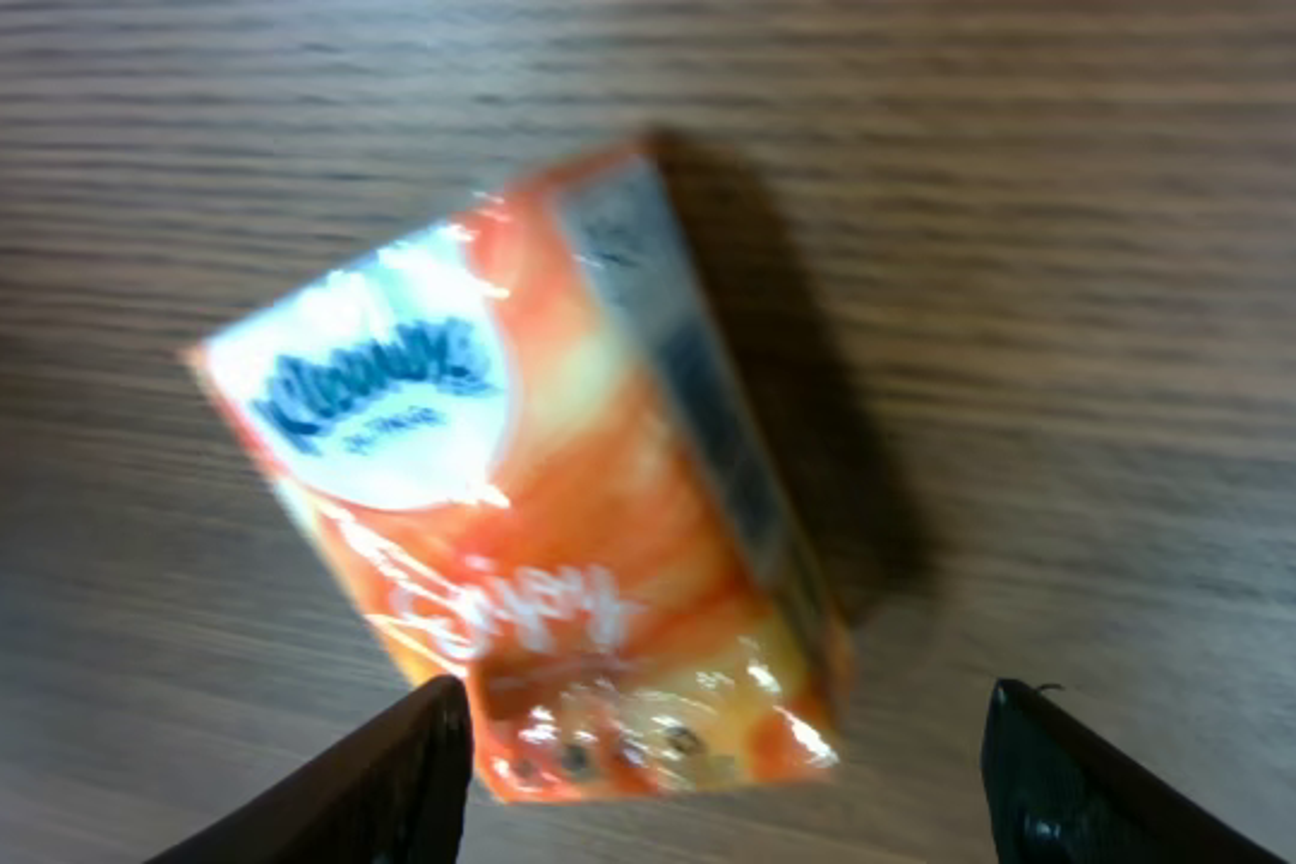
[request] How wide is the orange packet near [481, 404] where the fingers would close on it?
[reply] 5.3 cm
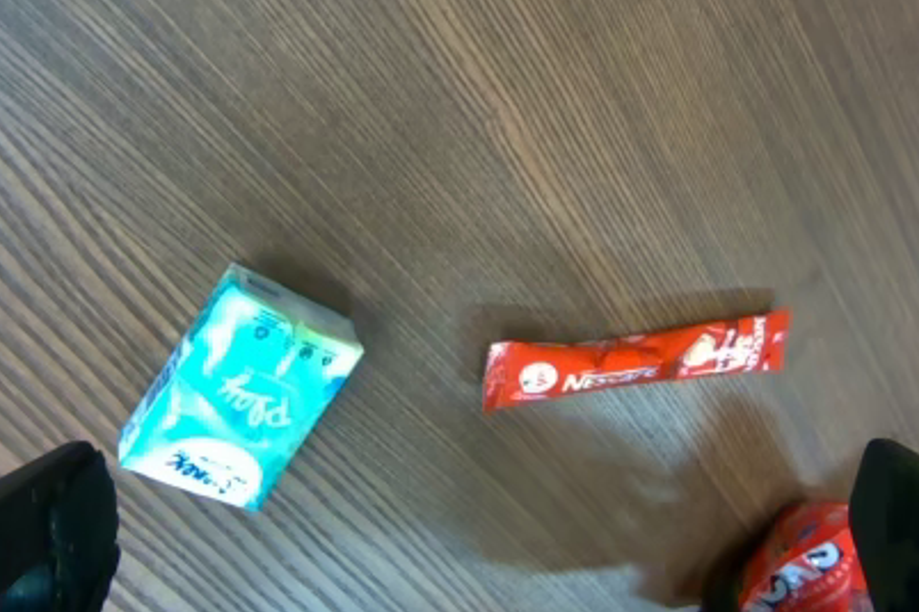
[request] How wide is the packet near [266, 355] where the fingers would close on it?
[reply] 5.2 cm
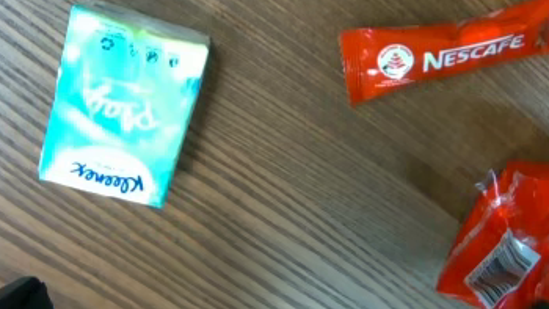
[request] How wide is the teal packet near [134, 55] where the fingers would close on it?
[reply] 5.0 cm
